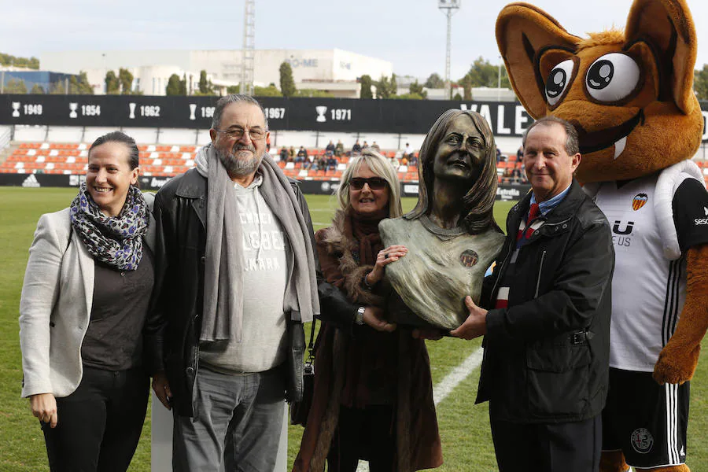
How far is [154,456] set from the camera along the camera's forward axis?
10.8 ft

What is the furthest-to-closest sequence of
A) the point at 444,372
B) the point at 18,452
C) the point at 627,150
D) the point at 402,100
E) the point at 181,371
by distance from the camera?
the point at 402,100, the point at 444,372, the point at 18,452, the point at 627,150, the point at 181,371

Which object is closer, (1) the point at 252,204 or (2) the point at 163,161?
(1) the point at 252,204

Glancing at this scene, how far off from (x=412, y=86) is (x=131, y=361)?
6278 centimetres

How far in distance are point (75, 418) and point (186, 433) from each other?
399mm

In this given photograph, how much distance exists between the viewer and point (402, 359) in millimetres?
3148

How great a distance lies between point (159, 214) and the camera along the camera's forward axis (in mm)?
2904

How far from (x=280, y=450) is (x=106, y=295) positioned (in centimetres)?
106

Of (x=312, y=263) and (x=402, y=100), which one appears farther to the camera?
(x=402, y=100)

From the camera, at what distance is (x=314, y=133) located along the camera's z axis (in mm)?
36594

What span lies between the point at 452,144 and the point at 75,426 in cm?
176

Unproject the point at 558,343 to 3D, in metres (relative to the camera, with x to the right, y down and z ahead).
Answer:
(0.71, 0.38, 2.66)

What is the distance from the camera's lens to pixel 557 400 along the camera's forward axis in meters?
2.64

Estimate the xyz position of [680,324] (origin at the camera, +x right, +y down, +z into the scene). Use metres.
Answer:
(1.37, 0.37, 3.18)

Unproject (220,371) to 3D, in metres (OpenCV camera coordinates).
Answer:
(-0.51, 0.52, 2.91)

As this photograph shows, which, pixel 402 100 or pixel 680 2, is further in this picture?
pixel 402 100

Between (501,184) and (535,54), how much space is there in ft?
78.0

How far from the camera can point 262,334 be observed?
9.60 feet

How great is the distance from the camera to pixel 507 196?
27.0 meters

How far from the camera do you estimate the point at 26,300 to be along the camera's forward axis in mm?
2713

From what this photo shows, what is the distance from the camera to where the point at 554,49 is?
3.88 metres

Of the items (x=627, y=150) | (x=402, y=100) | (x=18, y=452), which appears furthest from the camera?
(x=402, y=100)

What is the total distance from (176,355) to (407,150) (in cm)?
3127
